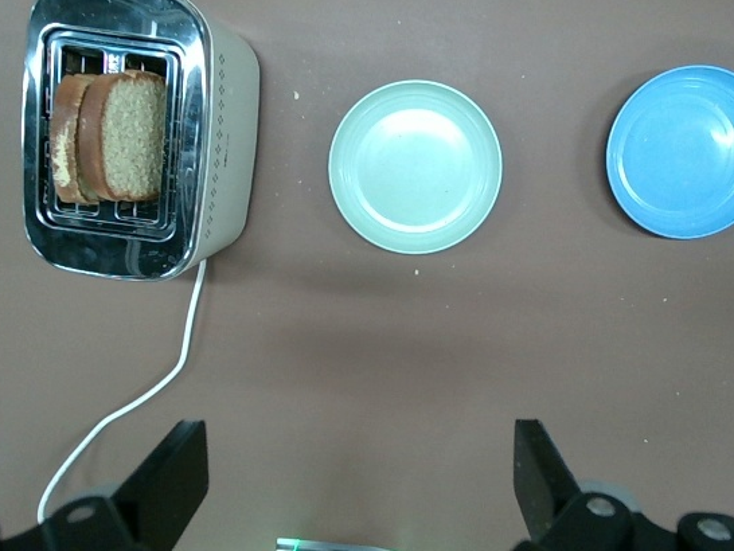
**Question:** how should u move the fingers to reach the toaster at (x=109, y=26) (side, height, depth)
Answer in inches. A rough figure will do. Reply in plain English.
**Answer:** 9 in left, 8 in up and 11 in forward in the gripper frame.

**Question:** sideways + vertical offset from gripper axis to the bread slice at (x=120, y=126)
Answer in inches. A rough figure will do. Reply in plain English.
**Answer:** The sideways and vertical offset from the gripper's axis to the bread slice at (x=120, y=126) is 8 in left and 5 in up.

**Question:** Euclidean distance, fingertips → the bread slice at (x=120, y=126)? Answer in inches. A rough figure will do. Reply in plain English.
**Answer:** Approximately 14 in.

